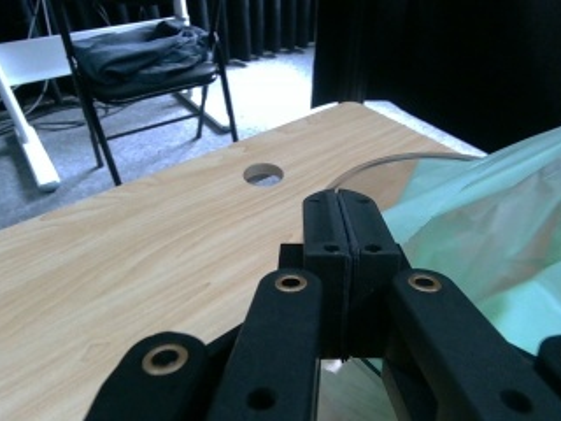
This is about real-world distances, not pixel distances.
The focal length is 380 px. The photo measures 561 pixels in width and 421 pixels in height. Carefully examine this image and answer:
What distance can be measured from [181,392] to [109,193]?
43.8 centimetres

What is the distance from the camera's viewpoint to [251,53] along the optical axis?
7.732 ft

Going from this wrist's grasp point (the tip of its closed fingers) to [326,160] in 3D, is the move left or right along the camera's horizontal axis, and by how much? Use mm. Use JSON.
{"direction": "right", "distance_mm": 46}

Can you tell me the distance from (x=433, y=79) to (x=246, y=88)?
3.401ft

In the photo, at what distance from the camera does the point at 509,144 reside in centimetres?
124.5

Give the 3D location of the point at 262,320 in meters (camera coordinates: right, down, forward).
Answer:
(-0.003, 0.018, 0.064)

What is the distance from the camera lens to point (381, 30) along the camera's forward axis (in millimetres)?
1402

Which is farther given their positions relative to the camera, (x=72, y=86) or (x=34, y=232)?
(x=72, y=86)

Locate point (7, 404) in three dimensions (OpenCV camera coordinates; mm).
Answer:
(-188, 134, 271)

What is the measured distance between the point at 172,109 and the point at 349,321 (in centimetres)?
195.7

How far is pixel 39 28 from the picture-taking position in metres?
1.621

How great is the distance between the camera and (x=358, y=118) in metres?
0.593

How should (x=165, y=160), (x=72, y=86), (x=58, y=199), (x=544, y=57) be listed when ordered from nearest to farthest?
(x=544, y=57), (x=58, y=199), (x=165, y=160), (x=72, y=86)

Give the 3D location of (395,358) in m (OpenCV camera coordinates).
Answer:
(0.023, 0.030, 0.076)

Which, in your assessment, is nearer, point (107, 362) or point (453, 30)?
point (107, 362)

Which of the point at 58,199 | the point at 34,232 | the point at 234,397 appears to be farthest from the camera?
the point at 58,199

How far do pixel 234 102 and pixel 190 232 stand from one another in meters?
1.657

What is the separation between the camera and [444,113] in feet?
4.603

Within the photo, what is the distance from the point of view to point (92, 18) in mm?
1758

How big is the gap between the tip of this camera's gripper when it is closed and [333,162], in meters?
0.396

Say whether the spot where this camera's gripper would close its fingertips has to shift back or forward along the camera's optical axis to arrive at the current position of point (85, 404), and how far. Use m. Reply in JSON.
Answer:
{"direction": "forward", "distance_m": 0.157}

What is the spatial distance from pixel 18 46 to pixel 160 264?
1513 mm

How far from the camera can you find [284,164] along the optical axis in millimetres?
495

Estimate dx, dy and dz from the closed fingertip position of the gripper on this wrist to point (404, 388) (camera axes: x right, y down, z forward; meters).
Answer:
(0.008, 0.026, -0.042)

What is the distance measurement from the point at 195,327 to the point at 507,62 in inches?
50.08

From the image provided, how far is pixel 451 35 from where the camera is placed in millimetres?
1260

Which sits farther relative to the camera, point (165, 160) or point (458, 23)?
point (165, 160)
